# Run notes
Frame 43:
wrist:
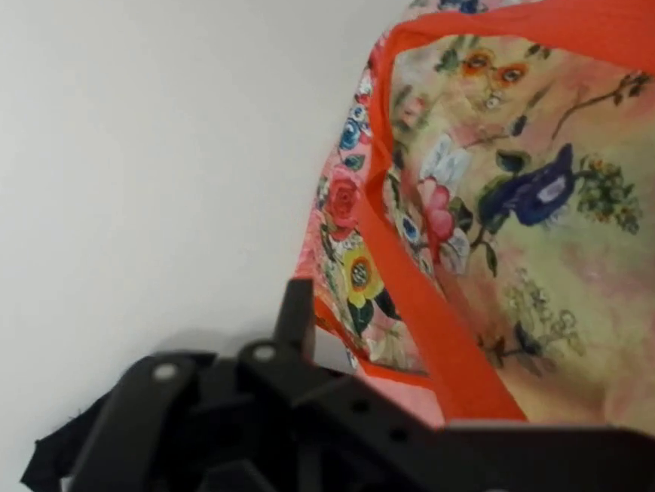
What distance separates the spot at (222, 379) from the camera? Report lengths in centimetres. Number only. 11.6
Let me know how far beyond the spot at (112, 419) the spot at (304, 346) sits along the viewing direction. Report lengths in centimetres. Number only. 3.2
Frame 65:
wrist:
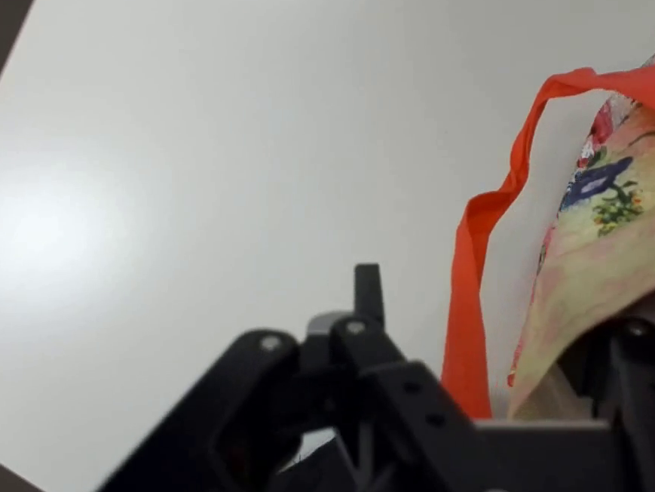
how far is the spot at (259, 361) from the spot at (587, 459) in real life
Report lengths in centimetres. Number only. 6.1
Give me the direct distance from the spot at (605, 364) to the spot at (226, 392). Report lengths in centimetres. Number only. 7.8
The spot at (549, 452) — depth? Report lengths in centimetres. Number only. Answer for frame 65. 8.8
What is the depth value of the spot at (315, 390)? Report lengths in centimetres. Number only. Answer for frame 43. 9.8
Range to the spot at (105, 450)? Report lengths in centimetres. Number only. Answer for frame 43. 9.0
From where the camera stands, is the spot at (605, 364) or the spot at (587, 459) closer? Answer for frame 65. spot at (587, 459)
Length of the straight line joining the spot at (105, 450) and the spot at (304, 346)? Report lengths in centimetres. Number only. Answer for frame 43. 5.0
